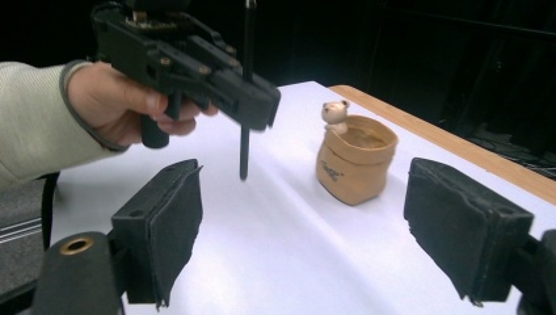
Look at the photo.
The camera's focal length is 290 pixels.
[request] I'd like to know the width of the pen holder.
A: 14 cm
B: 8 cm
C: 4 cm
D: 25 cm
[reply] B
[request] Depth estimate for the pen holder, please.
A: 28 cm
B: 61 cm
C: 42 cm
[reply] A
